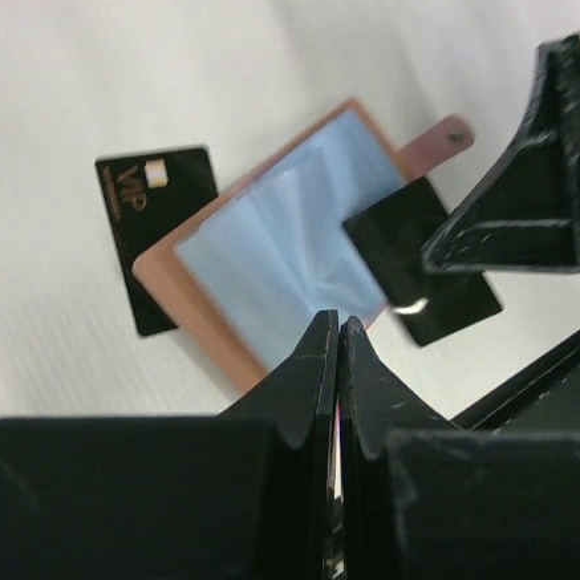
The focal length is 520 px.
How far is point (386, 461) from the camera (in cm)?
3.6
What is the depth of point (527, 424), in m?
0.330
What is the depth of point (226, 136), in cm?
26.6
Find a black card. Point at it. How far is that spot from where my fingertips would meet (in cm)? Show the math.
Where the fingertips would meet: pixel (336, 329), depth: about 14.9 cm
Black card: pixel (434, 304), depth: about 28.7 cm
Ahead = object depth - fingertip depth = 28.7 - 14.9 = 13.8 cm
Right of the fingertips: about 5.5 cm
Down from the fingertips: about 0.4 cm
Total distance = sqrt(ahead^2 + right^2 + down^2) = sqrt(13.8^2 + 5.5^2 + 0.4^2) = 14.9 cm
